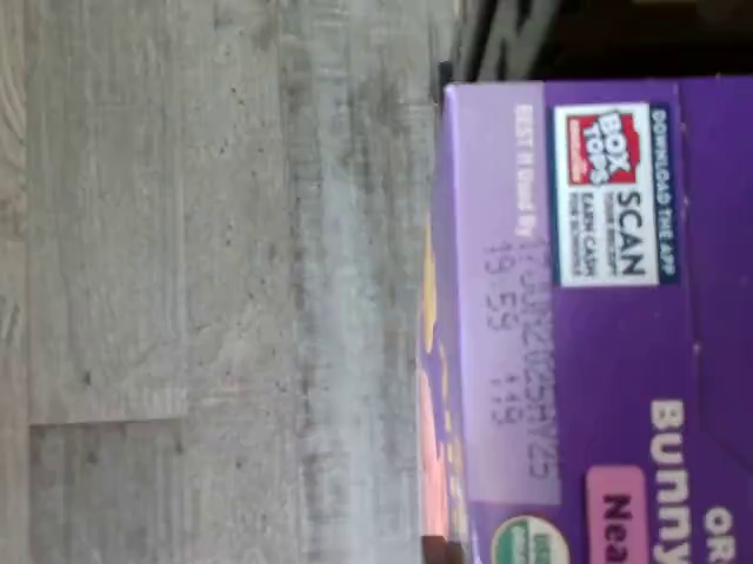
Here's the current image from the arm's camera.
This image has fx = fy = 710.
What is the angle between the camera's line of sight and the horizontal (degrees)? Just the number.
83
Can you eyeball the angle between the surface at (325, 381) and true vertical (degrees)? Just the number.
90
